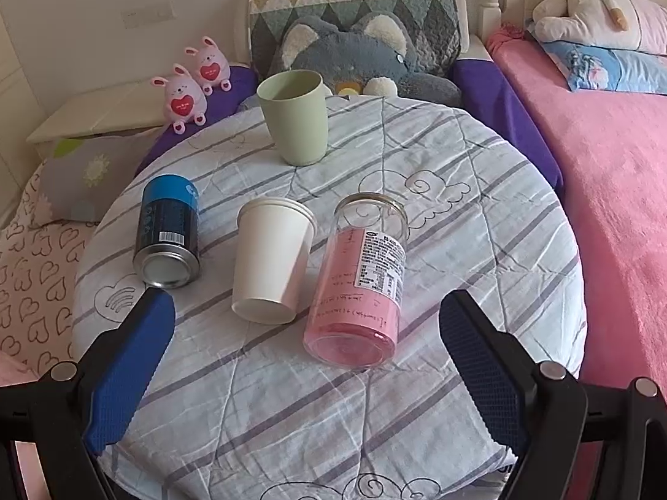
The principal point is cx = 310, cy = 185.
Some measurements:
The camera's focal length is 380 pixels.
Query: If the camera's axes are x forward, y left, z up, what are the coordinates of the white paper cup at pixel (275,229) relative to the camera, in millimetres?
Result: (318, 24, -29)
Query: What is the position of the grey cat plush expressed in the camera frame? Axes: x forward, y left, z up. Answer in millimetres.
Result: (1004, -187, 386)
